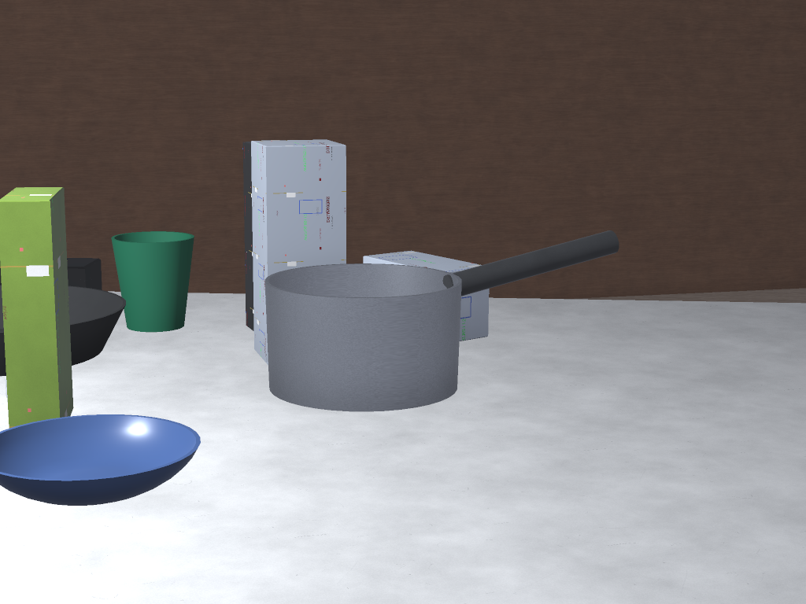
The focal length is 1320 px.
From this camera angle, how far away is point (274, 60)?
4575 millimetres

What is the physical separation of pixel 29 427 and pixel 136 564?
0.688 ft

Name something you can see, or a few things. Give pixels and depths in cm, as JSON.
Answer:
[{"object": "pot", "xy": [385, 332], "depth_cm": 106.5}, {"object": "box", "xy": [35, 304], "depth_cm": 96.9}]

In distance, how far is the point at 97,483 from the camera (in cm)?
81.5

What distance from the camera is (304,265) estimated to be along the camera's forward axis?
1.217 meters

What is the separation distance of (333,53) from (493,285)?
3562mm

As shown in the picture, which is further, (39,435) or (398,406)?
(398,406)

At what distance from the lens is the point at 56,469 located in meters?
0.913

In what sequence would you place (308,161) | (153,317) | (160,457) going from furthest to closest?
(153,317)
(308,161)
(160,457)

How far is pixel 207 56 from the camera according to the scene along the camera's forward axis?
4.514 m

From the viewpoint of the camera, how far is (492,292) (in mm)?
4945

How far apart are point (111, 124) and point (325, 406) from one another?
3.584 m

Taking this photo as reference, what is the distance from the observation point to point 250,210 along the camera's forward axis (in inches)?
53.24

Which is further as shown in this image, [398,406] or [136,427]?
[398,406]

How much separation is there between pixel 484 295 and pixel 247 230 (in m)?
0.255

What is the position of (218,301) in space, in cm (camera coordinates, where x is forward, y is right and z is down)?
(153.3, -21.4, 0.0)

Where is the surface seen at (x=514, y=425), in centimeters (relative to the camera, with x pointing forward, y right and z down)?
(104.0, 8.8, 9.8)

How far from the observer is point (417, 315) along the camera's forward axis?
3.522 ft
